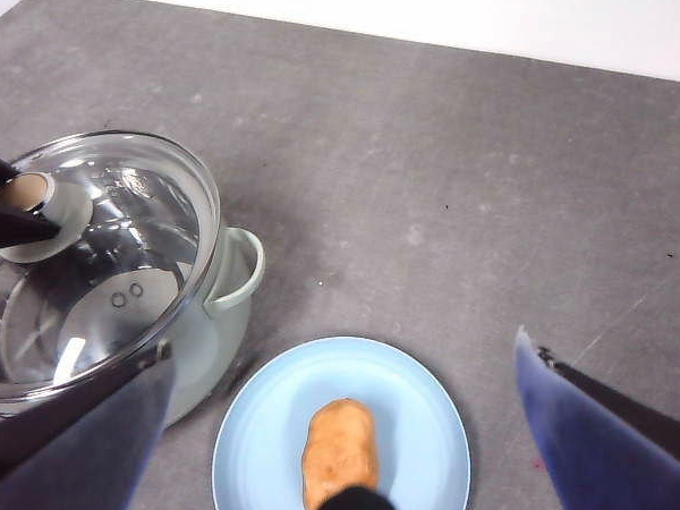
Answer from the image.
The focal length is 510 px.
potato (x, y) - <339, 455>
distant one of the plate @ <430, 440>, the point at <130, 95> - The point at <130, 95>.
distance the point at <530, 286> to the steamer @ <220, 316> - 0.299 m.
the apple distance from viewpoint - Not found.
